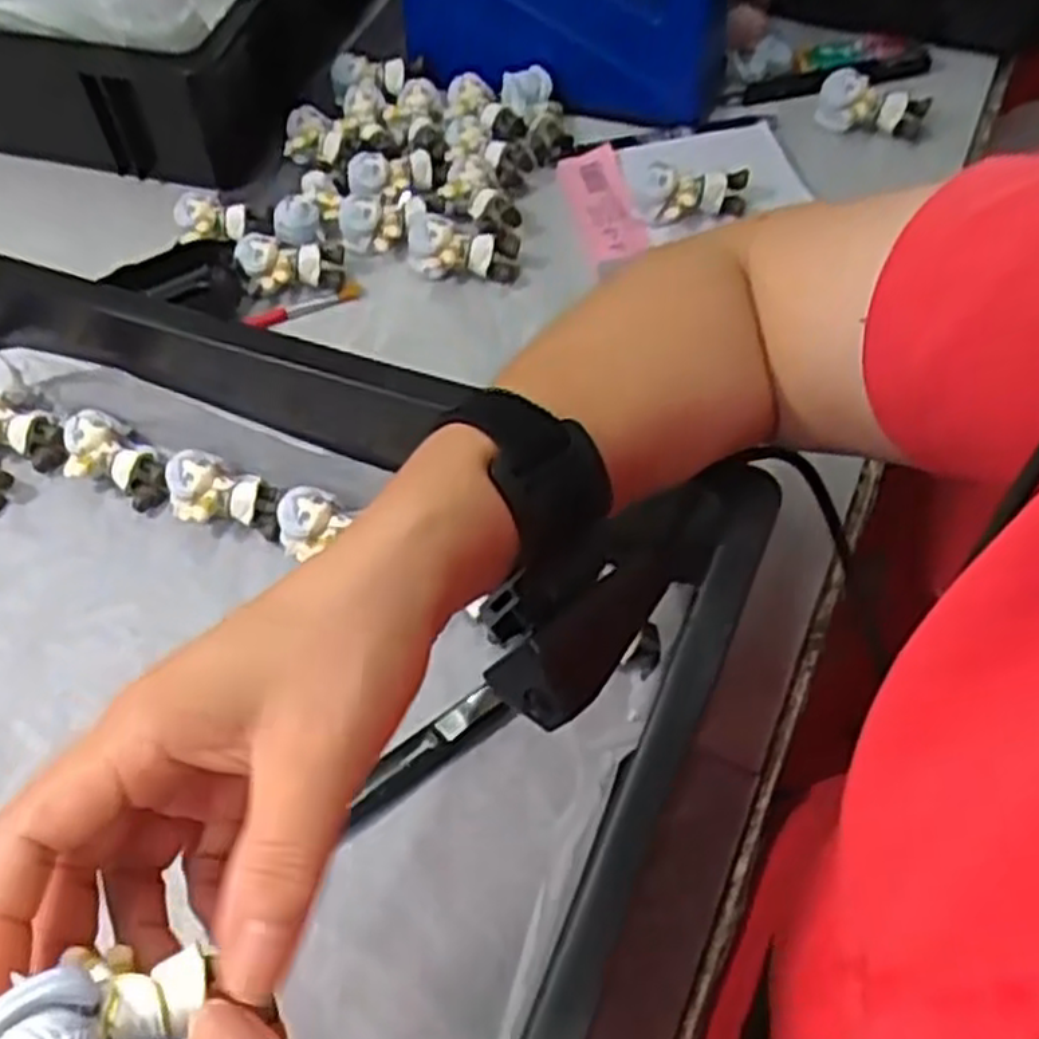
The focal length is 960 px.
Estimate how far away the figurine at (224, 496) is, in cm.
47.0
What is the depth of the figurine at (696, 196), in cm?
54.4
